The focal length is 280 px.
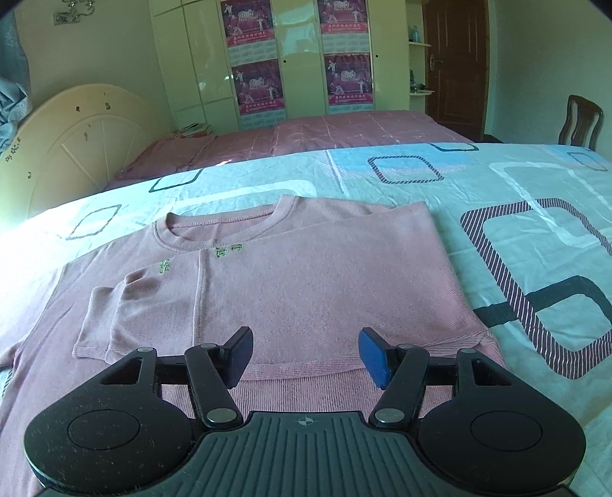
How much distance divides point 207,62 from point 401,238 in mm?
2378

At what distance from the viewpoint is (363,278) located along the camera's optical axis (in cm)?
24.9

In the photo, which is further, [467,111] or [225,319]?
[467,111]

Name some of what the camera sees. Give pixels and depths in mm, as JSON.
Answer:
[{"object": "pink cover", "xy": [306, 134], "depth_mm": 1355}, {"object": "wardrobe", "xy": [298, 57], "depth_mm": 1838}, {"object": "shirt", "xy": [306, 275], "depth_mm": 262}]

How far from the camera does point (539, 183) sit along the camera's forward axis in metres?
0.363

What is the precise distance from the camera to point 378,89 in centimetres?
204.6

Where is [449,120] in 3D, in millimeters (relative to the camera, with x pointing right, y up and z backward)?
(1593, 1617, -2597)

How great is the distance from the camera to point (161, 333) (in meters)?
0.226

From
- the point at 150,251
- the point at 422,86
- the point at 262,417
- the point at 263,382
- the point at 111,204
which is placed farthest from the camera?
the point at 422,86

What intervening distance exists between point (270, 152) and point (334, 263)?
3.961ft

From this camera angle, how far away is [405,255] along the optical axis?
264mm

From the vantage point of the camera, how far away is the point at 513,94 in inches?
78.90

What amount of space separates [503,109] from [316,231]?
11.128ft

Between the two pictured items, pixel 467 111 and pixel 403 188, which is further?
pixel 467 111

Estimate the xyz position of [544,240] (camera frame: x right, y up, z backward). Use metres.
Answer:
(0.301, 0.031, -0.268)

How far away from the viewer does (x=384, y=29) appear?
5.489ft

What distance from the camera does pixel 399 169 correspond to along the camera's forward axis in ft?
1.403

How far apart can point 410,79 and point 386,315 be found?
283.8cm
